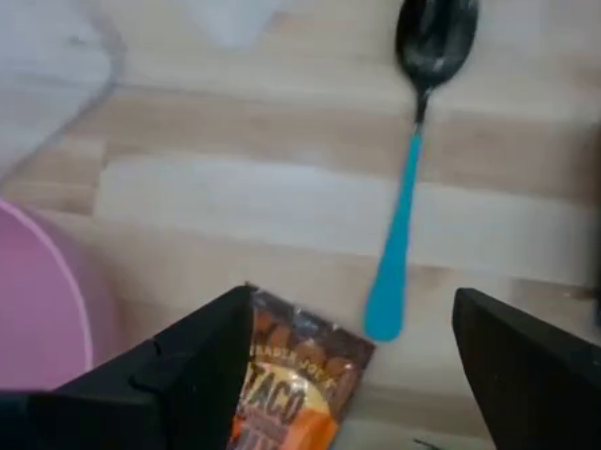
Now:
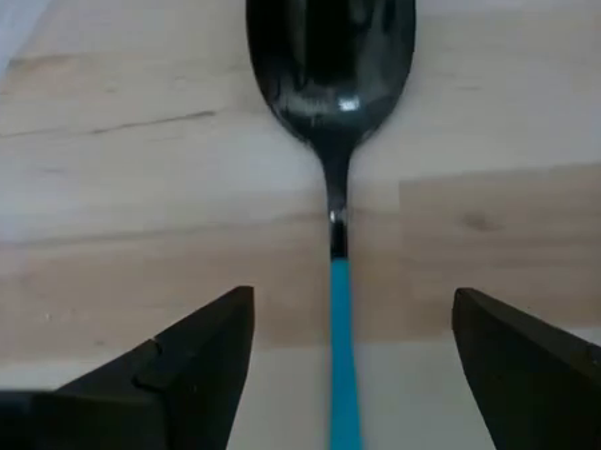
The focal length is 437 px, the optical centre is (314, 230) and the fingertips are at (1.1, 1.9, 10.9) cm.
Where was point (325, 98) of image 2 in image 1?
[427, 58]
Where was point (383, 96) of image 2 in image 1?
[454, 63]
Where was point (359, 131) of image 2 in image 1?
[439, 77]
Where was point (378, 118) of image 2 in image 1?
[449, 73]
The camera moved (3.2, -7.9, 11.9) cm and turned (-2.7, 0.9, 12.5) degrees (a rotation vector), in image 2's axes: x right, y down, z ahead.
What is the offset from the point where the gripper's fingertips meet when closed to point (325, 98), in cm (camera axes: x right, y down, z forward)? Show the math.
Match in image 1: (427, 58)
Lens distortion: small
Without the rotation = (427, 58) rotated by (2.7, -0.9, -12.5) degrees = (379, 14)
Parallax in y = 14 − 98 = -84 px
Pixels from centre = 14 − 230 = -216 px
Depth = (focal length × move down − pixels from centre × move ahead) / parallax = (437 × (-7.9) − (-216) × 11.9) / (-84) = (-3452.3 − (-2570.4)) / (-84) = -881.9 / (-84) = 10.5 cm
Right of the camera = (x − centre x) × depth / focal length = (325 − 314) × 10.5 / 437 = 0.3 cm
Down from the camera = (y − centre y) × depth / focal length = (98 − 230) × 10.5 / 437 = -3.2 cm
Offset = (right, down, depth) − fingertips = (0.3, -3.2, 10.5) − (1.1, 1.9, 10.9) = (-0.8, -5.1, -0.4) cm
Would closing now pinch that exact spot? no
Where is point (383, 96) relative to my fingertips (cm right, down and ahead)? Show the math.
Match in image 1: (454, 63)
Lens distortion: small
Without the rotation = (454, 63) rotated by (2.7, -0.9, -12.5) degrees = (407, 14)
Parallax in y = 14 − 96 = -82 px
Pixels from centre = 14 − 230 = -216 px
Depth = (focal length × move down − pixels from centre × move ahead) / parallax = (437 × (-7.9) − (-216) × 11.9) / (-82) = (-3452.3 − (-2570.4)) / (-82) = -881.9 / (-82) = 10.8 cm
Right of the camera = (x − centre x) × depth / focal length = (383 − 314) × 10.8 / 437 = 1.7 cm
Down from the camera = (y − centre y) × depth / focal length = (96 − 230) × 10.8 / 437 = -3.3 cm
Offset = (right, down, depth) − fingertips = (1.7, -3.3, 10.8) − (1.1, 1.9, 10.9) = (0.6, -5.2, -0.1) cm
Would closing now pinch that exact spot? no
